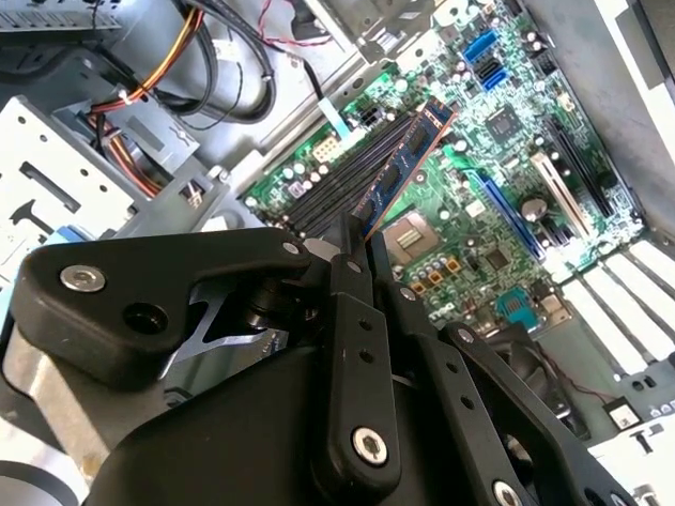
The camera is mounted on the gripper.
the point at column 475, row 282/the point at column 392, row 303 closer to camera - The point at column 392, row 303.
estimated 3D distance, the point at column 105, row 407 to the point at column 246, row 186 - 30.4 cm.
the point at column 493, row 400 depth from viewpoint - 9.8 cm.
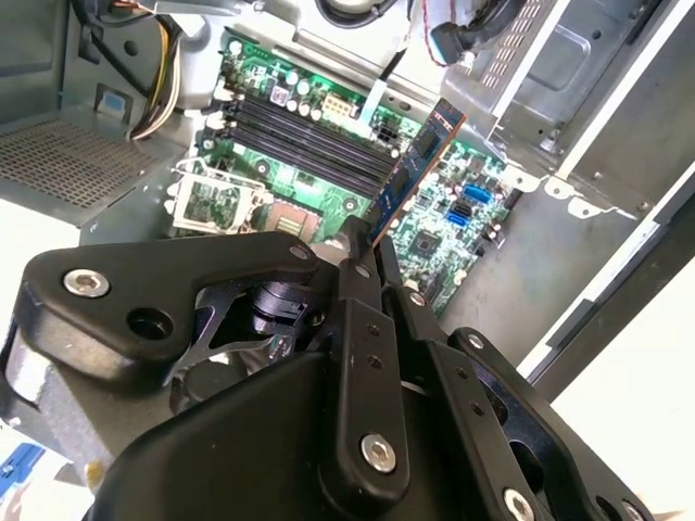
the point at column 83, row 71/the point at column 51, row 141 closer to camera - The point at column 51, row 141.
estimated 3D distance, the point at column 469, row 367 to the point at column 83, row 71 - 35.1 cm.
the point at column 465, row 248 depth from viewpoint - 36.3 cm.
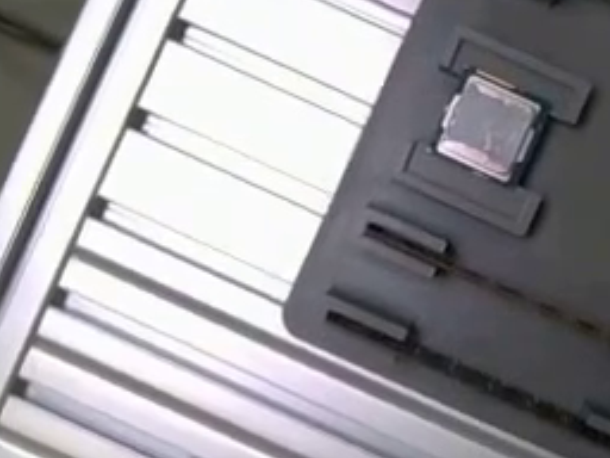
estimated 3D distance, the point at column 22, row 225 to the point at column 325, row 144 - 12.7 cm.
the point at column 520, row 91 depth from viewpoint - 35.3 cm.
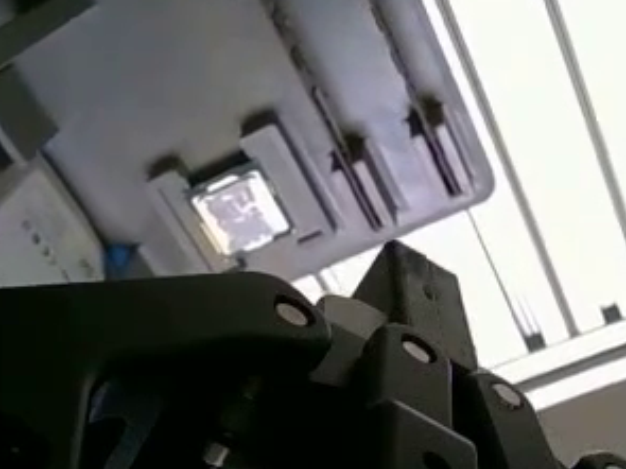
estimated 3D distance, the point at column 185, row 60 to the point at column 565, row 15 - 15.4 cm.
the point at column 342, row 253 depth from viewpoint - 38.6 cm.
